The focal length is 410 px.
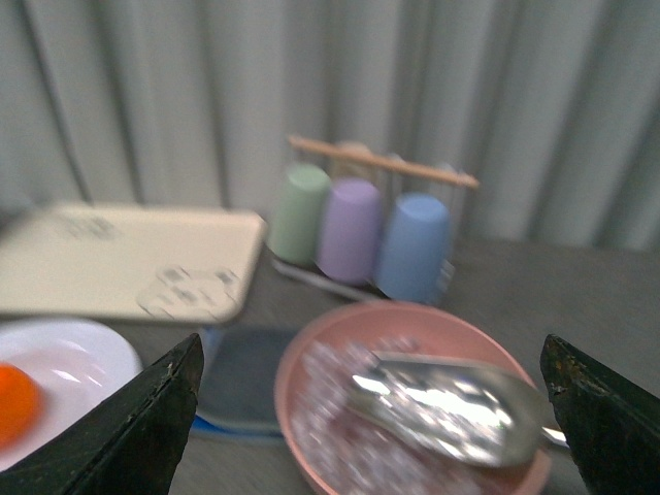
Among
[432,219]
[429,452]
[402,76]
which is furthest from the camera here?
[402,76]

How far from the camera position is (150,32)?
53.3 cm

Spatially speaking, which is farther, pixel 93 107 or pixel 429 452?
pixel 93 107

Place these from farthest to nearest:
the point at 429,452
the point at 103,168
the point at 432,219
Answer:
the point at 103,168 > the point at 432,219 > the point at 429,452

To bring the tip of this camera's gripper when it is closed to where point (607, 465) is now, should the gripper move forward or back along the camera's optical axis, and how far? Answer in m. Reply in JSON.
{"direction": "back", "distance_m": 0.021}

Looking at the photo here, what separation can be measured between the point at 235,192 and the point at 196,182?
0.066m

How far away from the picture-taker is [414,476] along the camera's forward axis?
29.7cm

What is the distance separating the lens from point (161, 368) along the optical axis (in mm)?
84

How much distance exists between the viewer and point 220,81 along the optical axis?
0.606m

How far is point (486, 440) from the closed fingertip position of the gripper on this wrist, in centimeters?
24.5

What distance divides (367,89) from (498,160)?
0.832ft

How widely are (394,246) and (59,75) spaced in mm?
524

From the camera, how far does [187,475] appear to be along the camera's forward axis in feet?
1.137

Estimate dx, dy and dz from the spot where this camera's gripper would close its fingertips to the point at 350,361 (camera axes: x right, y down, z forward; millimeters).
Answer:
(9, 71, 253)

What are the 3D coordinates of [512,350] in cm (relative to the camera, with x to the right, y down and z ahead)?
(21.7, 11.7, 48.9)

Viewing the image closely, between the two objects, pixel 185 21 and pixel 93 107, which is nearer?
pixel 185 21

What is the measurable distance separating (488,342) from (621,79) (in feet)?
1.596

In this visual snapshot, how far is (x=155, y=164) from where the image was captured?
66.3cm

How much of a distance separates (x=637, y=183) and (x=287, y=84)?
0.578 metres

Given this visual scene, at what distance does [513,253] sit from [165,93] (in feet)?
1.934

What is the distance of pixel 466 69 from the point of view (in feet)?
1.886

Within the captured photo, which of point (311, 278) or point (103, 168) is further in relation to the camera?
point (103, 168)

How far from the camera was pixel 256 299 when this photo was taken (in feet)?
1.787

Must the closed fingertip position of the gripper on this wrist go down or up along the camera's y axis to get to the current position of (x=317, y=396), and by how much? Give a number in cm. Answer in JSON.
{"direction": "down", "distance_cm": 9.5}

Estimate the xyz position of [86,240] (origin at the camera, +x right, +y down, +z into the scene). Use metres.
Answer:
(-0.384, -0.019, 0.640)

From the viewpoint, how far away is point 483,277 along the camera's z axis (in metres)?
0.609

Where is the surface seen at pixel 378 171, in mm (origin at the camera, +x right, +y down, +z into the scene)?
(65, -109, 553)
